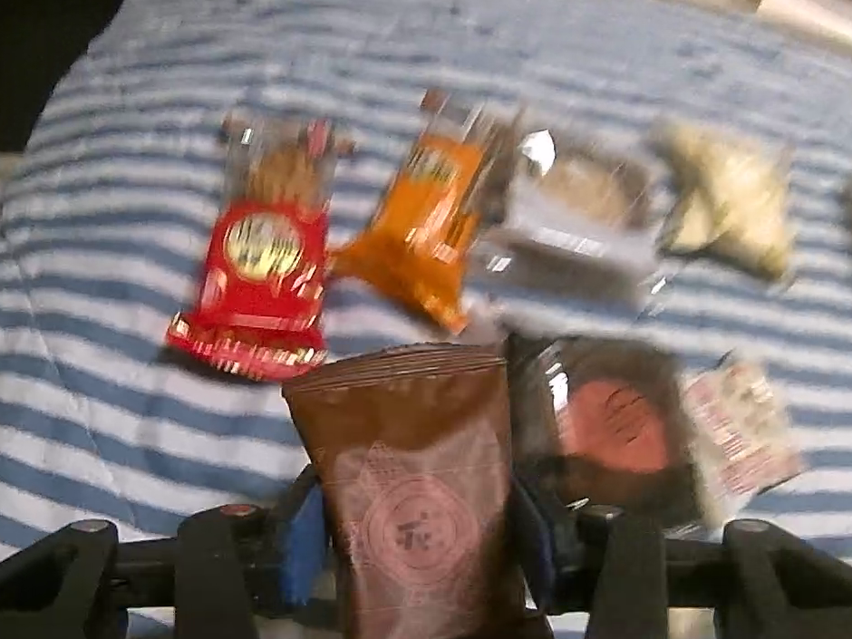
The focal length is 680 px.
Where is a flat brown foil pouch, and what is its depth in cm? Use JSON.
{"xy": [415, 479], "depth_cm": 12.8}
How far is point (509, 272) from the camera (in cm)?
30.1
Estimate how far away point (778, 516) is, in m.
0.26
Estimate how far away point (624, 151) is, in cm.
31.4
